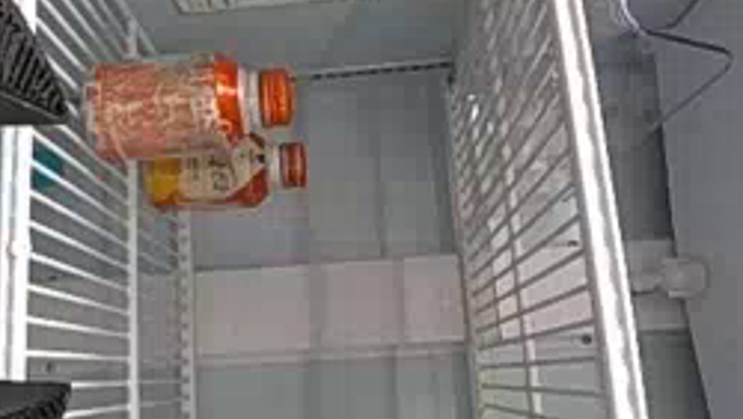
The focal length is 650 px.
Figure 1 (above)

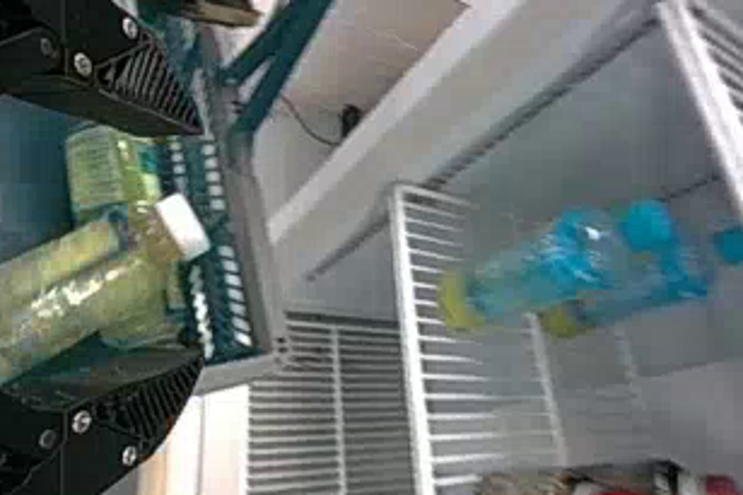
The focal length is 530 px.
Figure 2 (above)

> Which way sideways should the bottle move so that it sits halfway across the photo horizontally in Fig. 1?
right
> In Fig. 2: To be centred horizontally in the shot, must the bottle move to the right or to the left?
left
